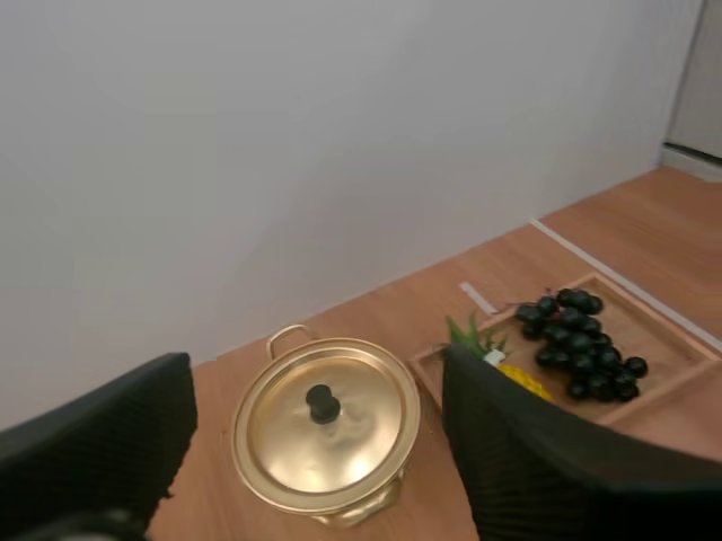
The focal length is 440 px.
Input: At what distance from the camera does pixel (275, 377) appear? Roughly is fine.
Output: The z-distance from the camera to pixel (275, 377) is 17in.
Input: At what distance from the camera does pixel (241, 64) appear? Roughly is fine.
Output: The z-distance from the camera to pixel (241, 64) is 15in.
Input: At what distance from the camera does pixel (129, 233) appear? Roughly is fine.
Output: The z-distance from the camera to pixel (129, 233) is 17in.
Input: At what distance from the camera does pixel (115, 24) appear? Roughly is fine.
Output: The z-distance from the camera to pixel (115, 24) is 13in.
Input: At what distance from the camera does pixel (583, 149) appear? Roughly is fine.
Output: The z-distance from the camera to pixel (583, 149) is 25in.
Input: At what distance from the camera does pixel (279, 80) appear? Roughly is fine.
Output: The z-distance from the camera to pixel (279, 80) is 16in.
